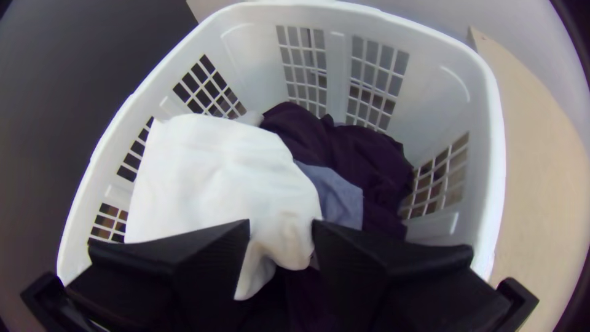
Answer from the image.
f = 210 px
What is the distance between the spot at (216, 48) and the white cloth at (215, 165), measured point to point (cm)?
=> It's about 26 centimetres.
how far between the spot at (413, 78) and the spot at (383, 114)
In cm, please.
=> I get 9 centimetres.
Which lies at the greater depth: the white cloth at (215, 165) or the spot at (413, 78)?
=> The spot at (413, 78) lies farther out.
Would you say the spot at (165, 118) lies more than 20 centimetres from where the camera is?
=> yes
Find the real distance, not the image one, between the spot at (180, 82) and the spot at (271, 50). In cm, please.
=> roughly 16 centimetres
